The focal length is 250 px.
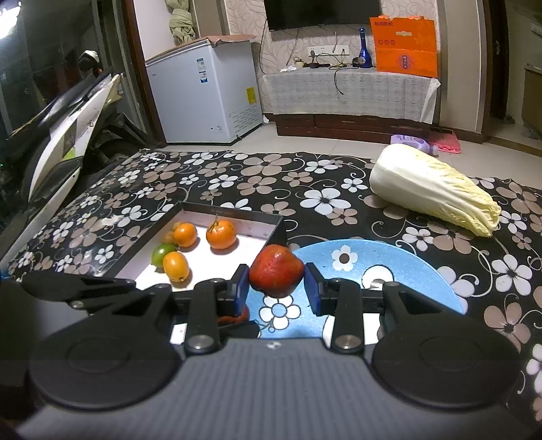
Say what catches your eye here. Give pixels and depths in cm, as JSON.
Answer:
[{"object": "scooter", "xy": [64, 135], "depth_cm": 80.4}, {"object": "TV cabinet", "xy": [349, 95], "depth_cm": 150.6}, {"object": "white chest freezer", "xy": [207, 91], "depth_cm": 172.6}]

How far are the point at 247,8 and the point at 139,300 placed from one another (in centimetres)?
245.6

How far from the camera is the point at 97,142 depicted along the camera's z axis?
1.085 metres

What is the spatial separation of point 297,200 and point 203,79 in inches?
66.70

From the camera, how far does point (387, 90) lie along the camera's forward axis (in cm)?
136.6

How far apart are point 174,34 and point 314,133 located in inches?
69.47

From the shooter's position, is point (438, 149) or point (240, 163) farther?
point (438, 149)

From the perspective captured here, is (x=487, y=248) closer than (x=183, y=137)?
Yes

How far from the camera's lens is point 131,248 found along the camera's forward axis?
0.952 feet

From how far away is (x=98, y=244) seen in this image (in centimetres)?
37.4

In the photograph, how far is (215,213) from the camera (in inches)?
13.32

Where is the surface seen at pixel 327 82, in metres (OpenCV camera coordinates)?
(0.347, -0.847, 1.517)

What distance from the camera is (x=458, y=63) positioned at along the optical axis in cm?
125.8

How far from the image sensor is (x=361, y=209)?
0.352 metres

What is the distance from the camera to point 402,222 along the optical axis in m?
0.315

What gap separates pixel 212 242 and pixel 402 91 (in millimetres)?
1548

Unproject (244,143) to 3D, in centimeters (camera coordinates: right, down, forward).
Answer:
(-24.7, -51.1, 194.3)

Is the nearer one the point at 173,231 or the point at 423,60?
the point at 173,231
